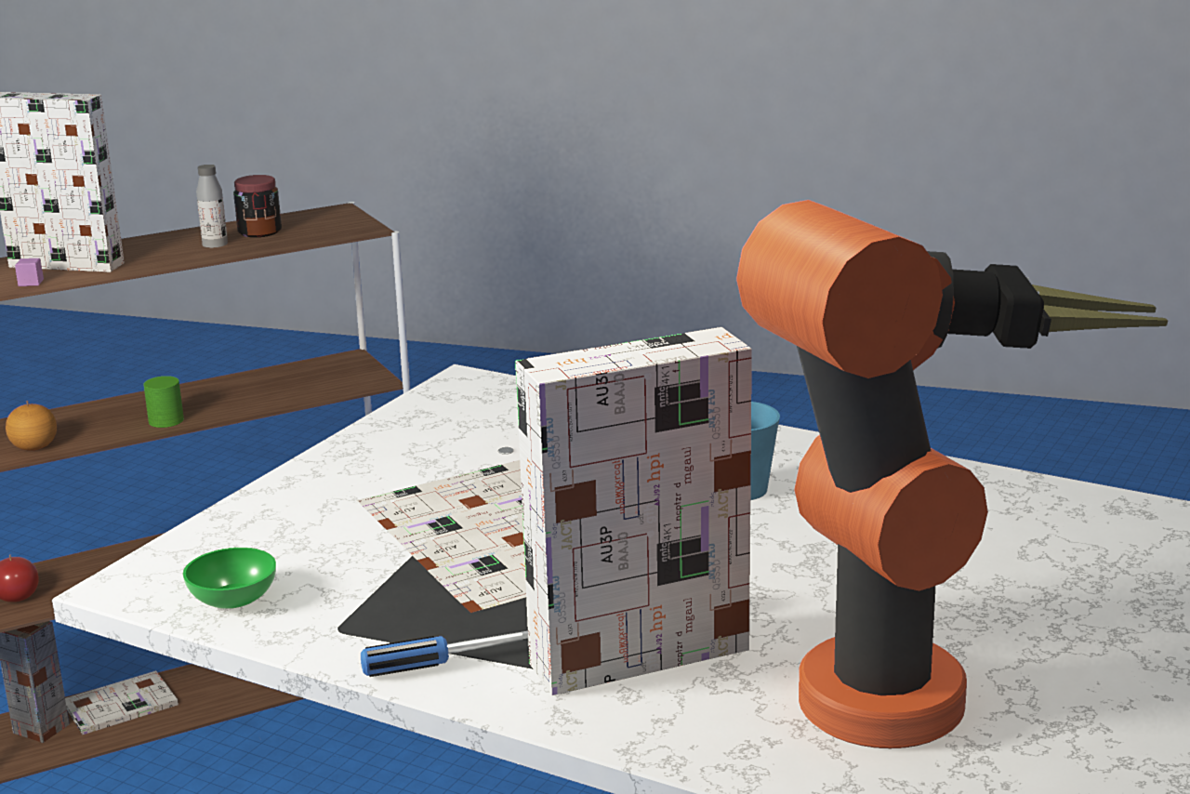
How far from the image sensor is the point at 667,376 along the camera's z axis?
1466 millimetres

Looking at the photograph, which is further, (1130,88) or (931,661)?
(1130,88)

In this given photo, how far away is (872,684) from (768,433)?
45.5 cm

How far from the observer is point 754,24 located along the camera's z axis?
4459 millimetres

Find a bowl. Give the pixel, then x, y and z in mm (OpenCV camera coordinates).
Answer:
(230, 576), at (-366, 181, 1746)

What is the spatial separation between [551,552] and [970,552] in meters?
0.349

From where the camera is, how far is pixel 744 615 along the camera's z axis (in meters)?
1.583

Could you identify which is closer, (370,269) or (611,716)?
(611,716)

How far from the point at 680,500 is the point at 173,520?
274.0 cm

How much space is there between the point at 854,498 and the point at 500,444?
0.737m

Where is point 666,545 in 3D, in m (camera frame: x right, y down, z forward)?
(0.062, 0.130, 1.525)

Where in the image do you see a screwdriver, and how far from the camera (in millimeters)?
(423, 653), 1573 millimeters

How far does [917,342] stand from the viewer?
1.317 meters

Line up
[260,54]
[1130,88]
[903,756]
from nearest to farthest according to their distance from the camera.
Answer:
1. [903,756]
2. [1130,88]
3. [260,54]

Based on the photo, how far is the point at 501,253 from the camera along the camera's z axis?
4919 mm

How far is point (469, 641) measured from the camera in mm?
1594

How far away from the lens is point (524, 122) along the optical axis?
187.04 inches

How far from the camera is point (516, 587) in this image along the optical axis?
1.725m

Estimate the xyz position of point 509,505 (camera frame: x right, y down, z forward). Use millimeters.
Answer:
(-94, 118, 1898)
